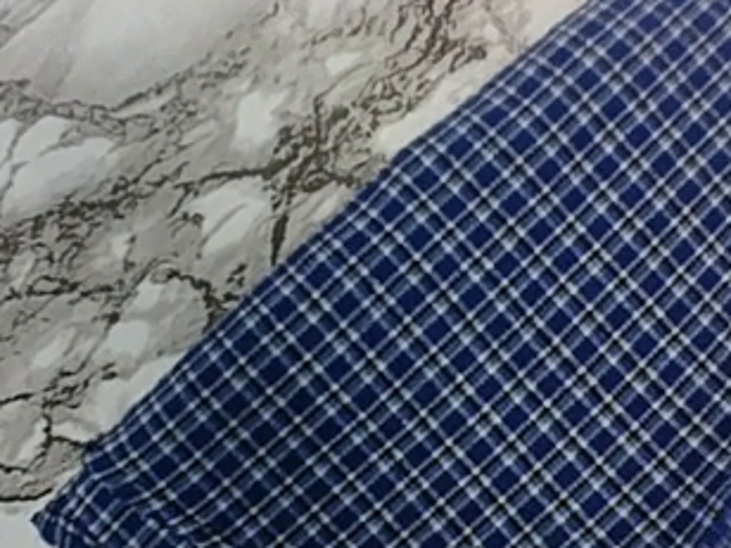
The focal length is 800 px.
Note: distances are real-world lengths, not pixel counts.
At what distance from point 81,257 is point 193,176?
0.109 ft

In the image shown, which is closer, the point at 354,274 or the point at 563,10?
the point at 354,274

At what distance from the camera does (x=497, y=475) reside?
140 millimetres

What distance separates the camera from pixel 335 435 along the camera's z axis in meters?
0.143

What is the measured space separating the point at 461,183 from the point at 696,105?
4.9cm

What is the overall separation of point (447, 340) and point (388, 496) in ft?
0.099

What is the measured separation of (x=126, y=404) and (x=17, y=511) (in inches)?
1.51

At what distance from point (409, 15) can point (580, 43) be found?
0.048 metres

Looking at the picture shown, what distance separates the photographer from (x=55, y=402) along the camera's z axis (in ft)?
0.567

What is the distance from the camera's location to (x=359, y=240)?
146 millimetres

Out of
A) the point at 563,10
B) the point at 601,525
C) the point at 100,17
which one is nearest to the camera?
the point at 601,525

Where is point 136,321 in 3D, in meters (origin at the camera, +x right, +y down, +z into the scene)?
(-0.051, 0.010, 0.174)

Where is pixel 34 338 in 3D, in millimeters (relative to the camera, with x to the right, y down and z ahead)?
(-79, 15, 179)

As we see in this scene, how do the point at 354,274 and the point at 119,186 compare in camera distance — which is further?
the point at 119,186

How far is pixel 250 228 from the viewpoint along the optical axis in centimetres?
17.4

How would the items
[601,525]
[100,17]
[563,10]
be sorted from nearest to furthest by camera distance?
[601,525], [563,10], [100,17]

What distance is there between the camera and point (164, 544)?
141 mm

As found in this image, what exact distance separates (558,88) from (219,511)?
0.101 metres

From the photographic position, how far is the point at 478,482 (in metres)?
0.140

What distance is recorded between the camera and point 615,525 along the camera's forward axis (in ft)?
0.433

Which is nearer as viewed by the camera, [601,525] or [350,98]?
[601,525]

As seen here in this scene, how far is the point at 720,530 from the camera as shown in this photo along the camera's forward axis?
125 mm

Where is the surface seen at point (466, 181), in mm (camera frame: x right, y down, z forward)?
(19, -17, 146)
